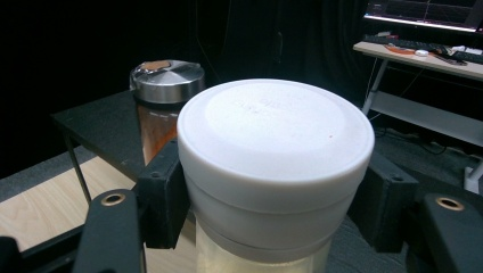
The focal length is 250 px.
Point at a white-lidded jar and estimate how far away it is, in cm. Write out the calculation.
Location: (276, 139)
Edges: (185, 176), (364, 174)
Apparent size = √((364 - 185)² + (176 - 174)²) = 179 px
Actual size ≈ 4.8 cm
Distance = focal length × actual size / apparent size = 250 × 4.8 / 179 = 6.7 cm
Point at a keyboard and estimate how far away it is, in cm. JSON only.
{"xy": [407, 43], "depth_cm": 152.7}
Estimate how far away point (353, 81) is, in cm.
216.4
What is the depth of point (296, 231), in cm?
6.5
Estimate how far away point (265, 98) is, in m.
0.083
